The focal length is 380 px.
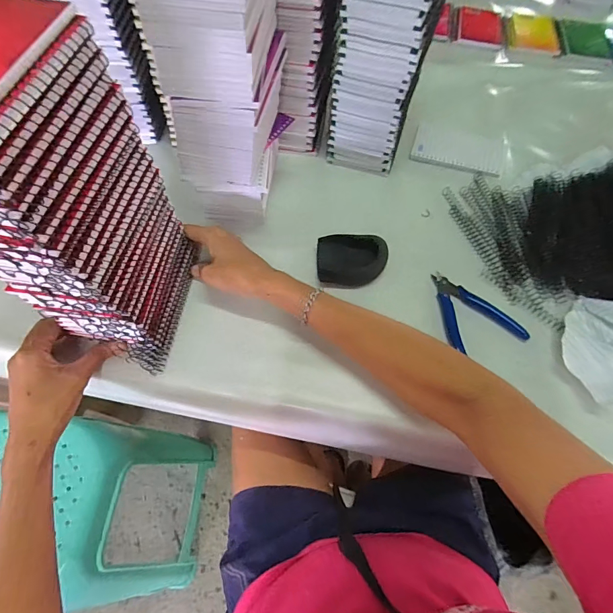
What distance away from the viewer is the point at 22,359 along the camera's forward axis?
35.2 cm

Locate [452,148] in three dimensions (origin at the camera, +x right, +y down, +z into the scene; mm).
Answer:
(218, -236, 563)

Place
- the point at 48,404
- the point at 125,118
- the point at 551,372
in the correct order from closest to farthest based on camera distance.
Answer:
the point at 125,118
the point at 48,404
the point at 551,372

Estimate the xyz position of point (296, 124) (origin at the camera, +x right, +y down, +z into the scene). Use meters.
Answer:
(-0.015, -0.257, 0.529)

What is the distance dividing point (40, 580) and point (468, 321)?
1.530ft

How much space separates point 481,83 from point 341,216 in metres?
0.40

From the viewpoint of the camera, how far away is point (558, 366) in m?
0.41

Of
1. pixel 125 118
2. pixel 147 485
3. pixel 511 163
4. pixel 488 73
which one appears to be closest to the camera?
pixel 125 118

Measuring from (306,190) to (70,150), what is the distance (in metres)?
0.35

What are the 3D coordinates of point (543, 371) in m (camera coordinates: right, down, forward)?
(0.260, 0.071, 0.412)

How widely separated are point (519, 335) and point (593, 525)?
0.26 meters

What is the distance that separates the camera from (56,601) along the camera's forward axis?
0.30 meters

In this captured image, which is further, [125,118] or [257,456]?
[257,456]

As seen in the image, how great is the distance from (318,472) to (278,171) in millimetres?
441

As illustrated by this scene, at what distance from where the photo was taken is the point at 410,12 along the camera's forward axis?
0.38m

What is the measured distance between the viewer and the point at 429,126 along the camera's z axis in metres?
0.57

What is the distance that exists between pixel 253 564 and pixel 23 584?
9.82 inches

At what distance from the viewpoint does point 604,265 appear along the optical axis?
1.393 feet

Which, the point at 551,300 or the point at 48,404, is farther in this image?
the point at 551,300

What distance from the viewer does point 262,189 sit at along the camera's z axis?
16.80 inches

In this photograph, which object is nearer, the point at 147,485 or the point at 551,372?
the point at 551,372

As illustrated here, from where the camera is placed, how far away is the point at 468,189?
1.735 ft

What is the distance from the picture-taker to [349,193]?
54.0 centimetres
